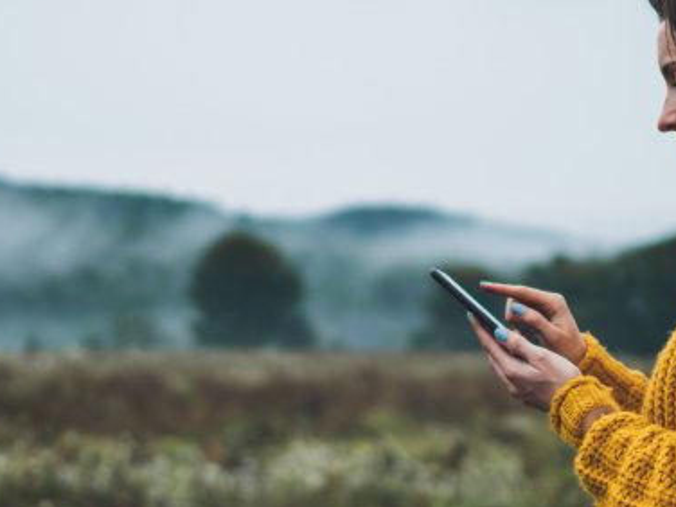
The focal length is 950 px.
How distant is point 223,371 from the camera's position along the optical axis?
2108 cm

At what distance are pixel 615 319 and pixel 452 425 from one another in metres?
44.6

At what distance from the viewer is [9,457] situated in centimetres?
955

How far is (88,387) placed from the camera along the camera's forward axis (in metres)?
14.5

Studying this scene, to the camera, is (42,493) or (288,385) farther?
(288,385)

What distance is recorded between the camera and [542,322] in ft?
7.78

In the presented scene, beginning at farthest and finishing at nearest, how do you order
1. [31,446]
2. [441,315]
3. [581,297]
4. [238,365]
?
[441,315] > [581,297] > [238,365] > [31,446]

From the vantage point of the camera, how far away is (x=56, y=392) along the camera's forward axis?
1349 cm

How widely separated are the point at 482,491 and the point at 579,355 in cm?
741

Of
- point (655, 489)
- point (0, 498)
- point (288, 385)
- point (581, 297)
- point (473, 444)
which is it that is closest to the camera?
point (655, 489)

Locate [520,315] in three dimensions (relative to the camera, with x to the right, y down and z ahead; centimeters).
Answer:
(45, 15, 233)

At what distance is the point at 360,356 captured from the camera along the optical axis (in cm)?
3383

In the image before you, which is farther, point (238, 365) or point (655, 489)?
point (238, 365)

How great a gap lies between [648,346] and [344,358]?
72.6 feet

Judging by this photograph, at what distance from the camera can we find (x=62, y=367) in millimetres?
19024

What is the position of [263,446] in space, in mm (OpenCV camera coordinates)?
(-930, 2406, 11733)

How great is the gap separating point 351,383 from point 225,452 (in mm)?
7454

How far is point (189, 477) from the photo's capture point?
354 inches

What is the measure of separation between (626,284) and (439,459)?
5093cm

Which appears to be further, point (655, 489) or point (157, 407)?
point (157, 407)

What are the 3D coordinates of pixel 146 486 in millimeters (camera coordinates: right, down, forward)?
(-1740, 2117, 8542)

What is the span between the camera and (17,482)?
8.10 meters

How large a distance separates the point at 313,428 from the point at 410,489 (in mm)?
4236
